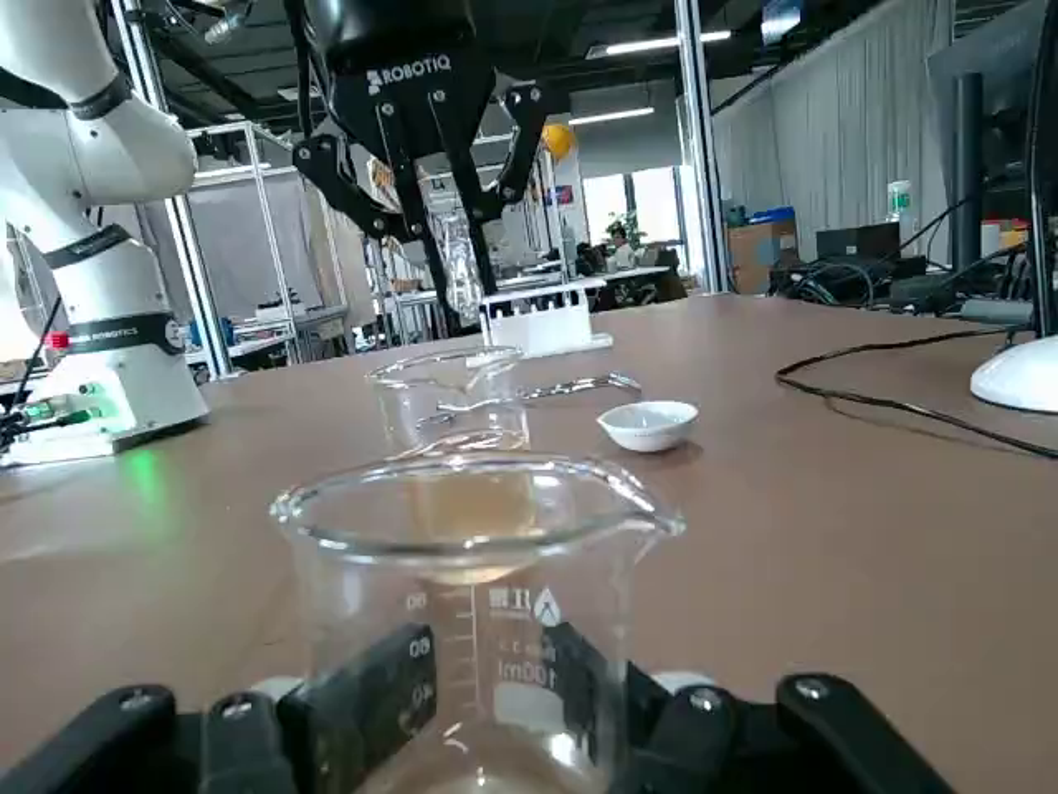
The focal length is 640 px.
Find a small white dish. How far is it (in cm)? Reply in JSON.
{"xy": [637, 425], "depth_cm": 45.4}
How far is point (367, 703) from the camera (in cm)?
10.4
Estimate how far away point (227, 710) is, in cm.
10.1
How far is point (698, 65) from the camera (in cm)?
136.5
